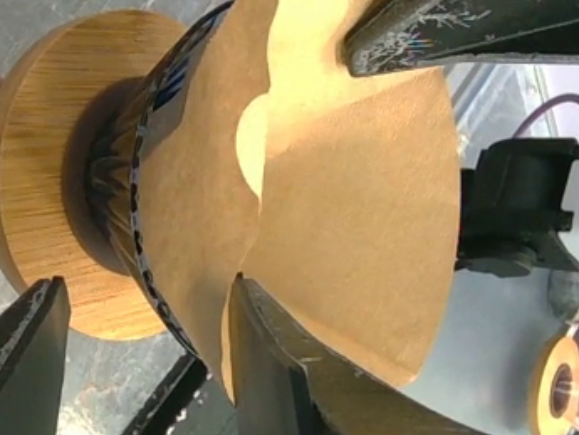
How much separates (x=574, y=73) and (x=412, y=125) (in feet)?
2.17

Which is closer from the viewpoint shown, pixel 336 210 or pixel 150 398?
pixel 336 210

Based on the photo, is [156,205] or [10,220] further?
[10,220]

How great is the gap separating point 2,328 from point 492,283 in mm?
710

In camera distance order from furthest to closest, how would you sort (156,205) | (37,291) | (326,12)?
(326,12)
(156,205)
(37,291)

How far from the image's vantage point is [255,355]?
109 mm

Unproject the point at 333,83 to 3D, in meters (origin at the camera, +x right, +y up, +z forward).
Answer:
(0.011, 0.036, 0.198)

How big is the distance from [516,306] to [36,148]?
714 millimetres

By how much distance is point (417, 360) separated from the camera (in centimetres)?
20.2

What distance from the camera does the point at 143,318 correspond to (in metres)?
0.22

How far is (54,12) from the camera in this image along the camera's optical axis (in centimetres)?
34.4

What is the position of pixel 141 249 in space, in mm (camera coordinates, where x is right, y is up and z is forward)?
(-32, -7, 153)

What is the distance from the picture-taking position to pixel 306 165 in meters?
0.21

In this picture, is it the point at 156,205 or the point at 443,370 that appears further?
the point at 443,370

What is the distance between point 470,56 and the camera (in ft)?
0.64

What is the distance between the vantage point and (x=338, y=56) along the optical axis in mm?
192

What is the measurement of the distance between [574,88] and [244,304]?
2.516 ft

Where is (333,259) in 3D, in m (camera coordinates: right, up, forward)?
(0.011, -0.012, 0.210)

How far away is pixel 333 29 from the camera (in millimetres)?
181

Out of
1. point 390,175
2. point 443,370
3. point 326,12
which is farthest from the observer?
point 443,370

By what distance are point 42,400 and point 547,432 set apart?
83.2cm

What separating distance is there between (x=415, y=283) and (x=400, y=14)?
2.86 inches

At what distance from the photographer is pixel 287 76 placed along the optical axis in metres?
0.19
